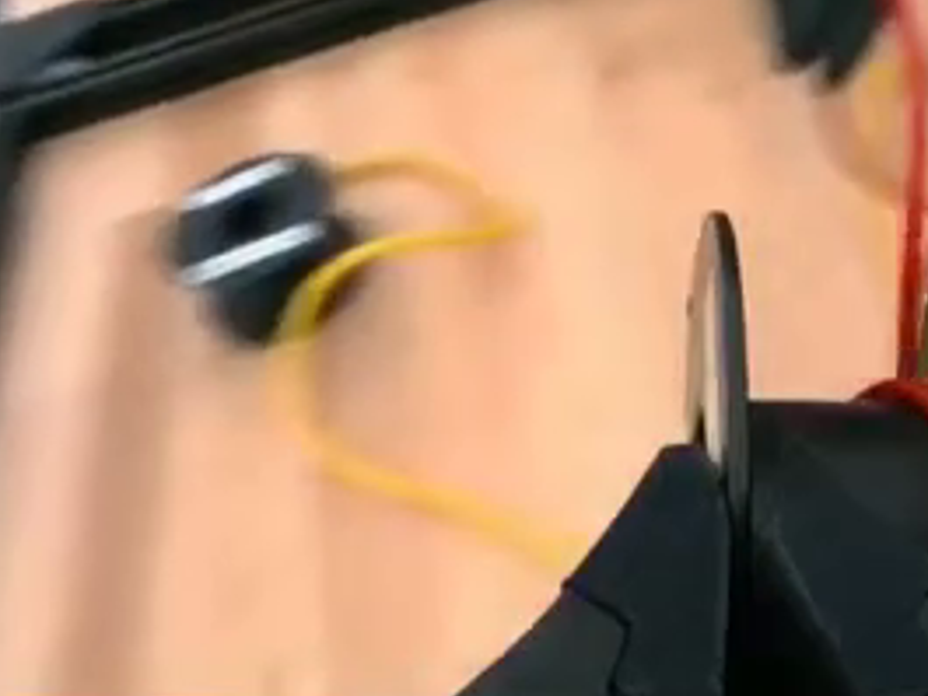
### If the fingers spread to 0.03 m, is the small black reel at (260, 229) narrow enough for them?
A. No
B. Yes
A.

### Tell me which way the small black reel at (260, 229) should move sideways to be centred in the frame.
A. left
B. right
B.

